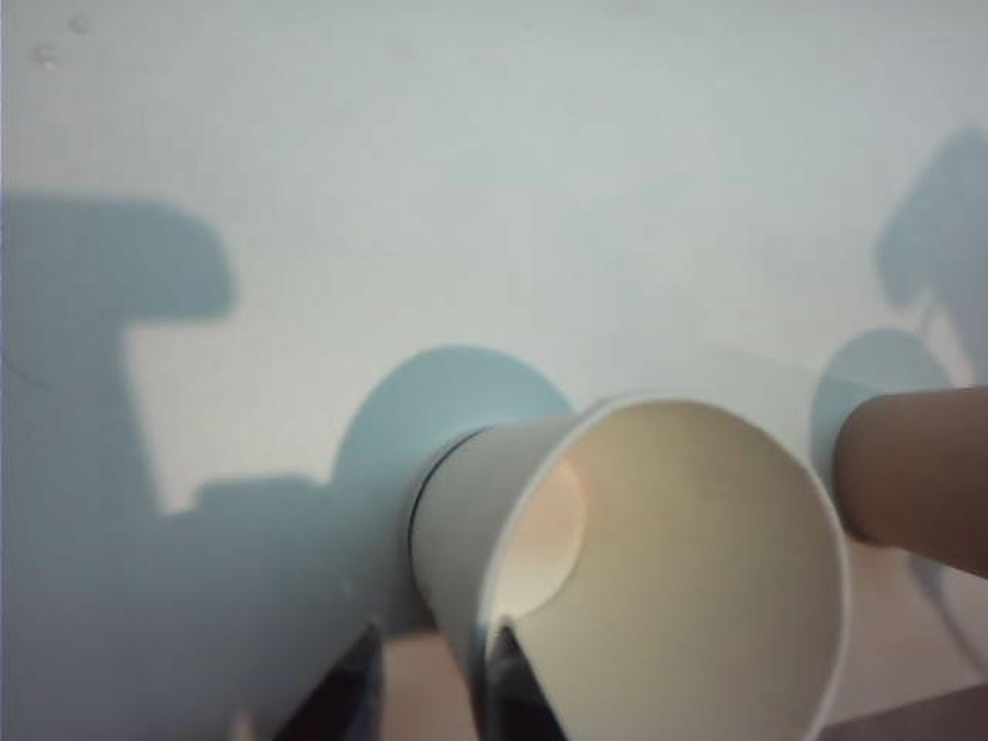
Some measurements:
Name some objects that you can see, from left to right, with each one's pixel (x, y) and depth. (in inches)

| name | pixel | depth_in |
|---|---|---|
| white paper cup | [659, 568] | 6.6 |
| brown cup | [911, 470] | 8.5 |

